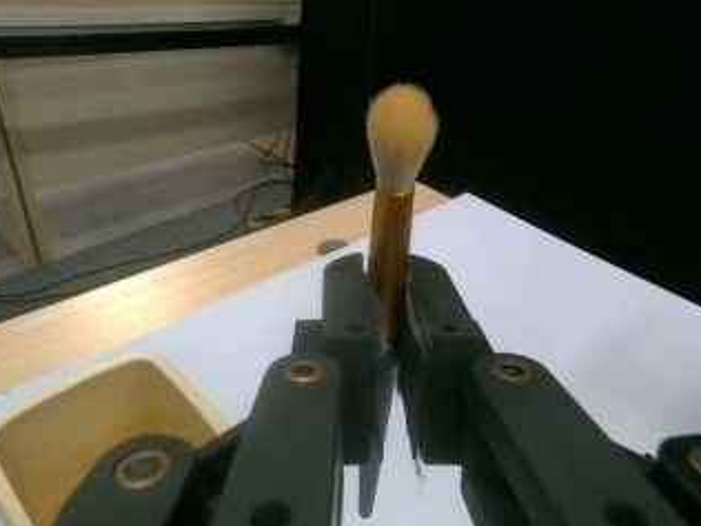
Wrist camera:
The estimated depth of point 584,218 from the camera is 3.8 feet.
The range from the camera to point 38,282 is 4.6 feet.
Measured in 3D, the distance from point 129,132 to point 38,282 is 1.7 feet.
